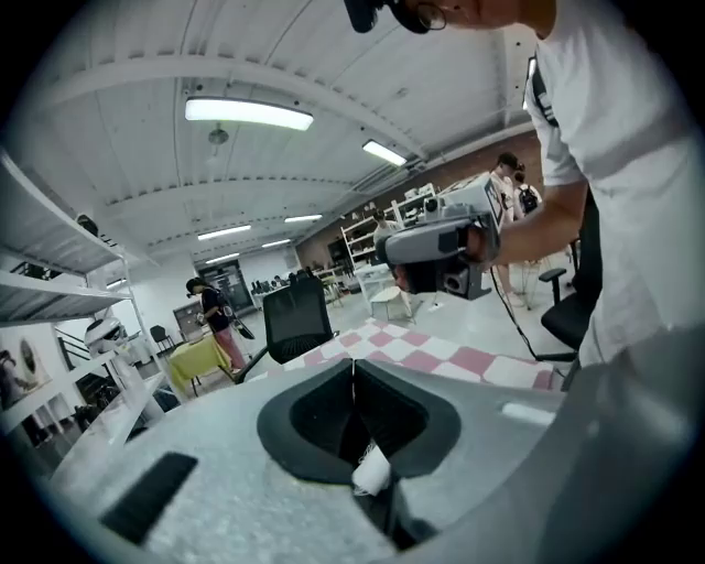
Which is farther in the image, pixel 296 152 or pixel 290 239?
pixel 290 239

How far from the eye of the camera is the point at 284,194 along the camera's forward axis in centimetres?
336.6

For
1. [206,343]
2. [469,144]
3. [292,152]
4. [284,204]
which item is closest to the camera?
[206,343]

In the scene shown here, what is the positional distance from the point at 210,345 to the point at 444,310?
10.892 ft

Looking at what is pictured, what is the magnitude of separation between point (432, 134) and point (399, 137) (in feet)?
2.941

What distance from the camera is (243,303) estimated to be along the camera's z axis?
15.540 feet

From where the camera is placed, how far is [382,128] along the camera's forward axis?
1947mm

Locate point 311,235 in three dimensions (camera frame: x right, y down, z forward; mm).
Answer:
(-1300, -1425, 5239)

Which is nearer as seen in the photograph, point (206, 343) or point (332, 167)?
point (206, 343)

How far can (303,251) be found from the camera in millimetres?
5573

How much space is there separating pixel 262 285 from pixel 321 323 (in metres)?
4.532

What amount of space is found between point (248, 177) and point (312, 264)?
11.435 feet

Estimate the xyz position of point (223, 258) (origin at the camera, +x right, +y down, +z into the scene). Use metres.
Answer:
(-3.881, -0.624, 4.307)

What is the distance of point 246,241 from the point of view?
450.3 centimetres

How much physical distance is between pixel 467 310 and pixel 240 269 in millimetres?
5538

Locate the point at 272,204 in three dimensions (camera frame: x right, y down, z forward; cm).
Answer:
(-189.5, -180.4, 361.1)

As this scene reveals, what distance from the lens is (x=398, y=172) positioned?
11.361 ft

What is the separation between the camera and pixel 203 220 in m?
2.872

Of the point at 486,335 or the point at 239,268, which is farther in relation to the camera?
the point at 239,268

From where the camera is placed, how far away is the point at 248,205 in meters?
3.180

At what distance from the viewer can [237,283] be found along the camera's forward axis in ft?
15.150

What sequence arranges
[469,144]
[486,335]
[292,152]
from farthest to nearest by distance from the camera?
[469,144] → [292,152] → [486,335]

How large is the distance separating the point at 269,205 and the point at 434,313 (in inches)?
162.94
